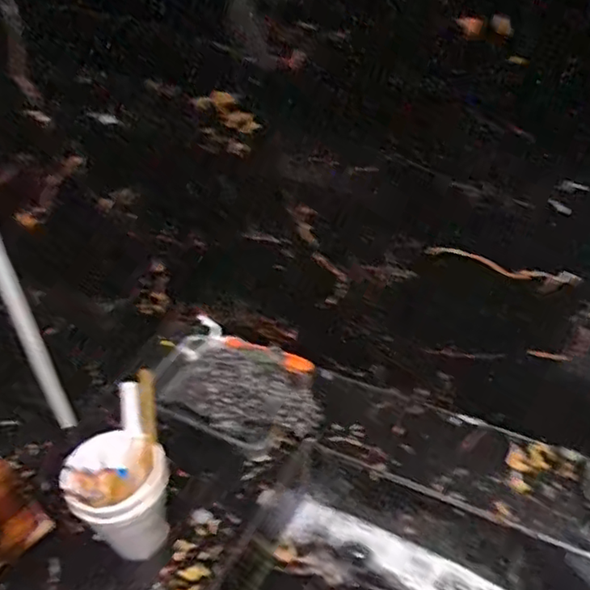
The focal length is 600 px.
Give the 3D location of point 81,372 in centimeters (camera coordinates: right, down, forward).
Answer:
(-24.5, 8.9, 69.2)

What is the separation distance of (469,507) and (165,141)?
0.495 metres

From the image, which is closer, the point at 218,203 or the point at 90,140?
the point at 90,140

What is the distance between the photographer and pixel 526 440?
0.626m

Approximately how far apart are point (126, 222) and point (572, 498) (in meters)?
0.542

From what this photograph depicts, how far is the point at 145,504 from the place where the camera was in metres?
0.497

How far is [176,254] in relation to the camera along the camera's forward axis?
76.1 centimetres

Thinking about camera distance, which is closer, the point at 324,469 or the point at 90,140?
the point at 90,140

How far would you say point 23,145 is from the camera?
19.90 inches

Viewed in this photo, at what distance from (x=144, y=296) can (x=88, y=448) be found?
0.261m

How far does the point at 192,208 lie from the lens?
734mm

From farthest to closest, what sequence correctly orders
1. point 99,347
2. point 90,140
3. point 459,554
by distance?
point 99,347 > point 459,554 > point 90,140

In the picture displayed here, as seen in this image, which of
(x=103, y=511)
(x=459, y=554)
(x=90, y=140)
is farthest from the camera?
(x=459, y=554)

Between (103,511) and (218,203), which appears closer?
(103,511)

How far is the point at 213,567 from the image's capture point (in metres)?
0.544

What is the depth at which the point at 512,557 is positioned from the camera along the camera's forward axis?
1.972 ft

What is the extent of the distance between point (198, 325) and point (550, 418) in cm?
42.1

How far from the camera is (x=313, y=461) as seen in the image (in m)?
0.659

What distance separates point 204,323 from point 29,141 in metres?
0.326

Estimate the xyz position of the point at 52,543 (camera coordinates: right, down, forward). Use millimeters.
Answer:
(-223, 229, 557)

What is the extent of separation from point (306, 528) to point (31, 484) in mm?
299

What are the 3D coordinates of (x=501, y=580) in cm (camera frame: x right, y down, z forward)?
(21.2, 29.3, 61.6)

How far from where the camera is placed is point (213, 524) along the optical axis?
1.890ft
